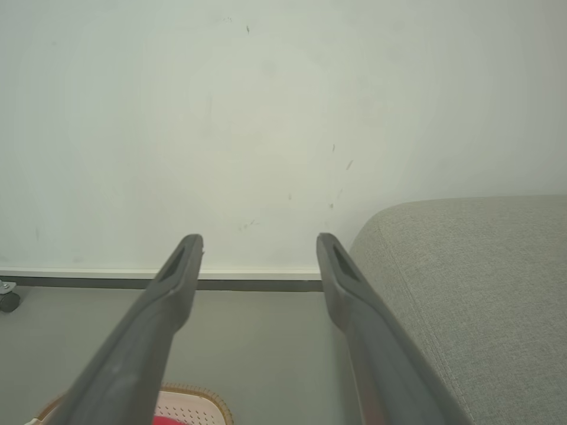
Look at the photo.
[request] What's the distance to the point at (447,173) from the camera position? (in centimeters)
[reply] The depth is 57.7 centimeters.
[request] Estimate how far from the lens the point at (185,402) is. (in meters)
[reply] That's 0.417 meters.
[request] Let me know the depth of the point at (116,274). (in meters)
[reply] Depth: 0.751 meters.
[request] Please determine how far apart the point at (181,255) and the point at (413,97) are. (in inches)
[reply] Somewhere around 21.2 inches.
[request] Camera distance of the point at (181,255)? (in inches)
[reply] About 3.8 inches from the camera.
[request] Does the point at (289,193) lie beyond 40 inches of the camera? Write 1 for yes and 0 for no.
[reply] 0
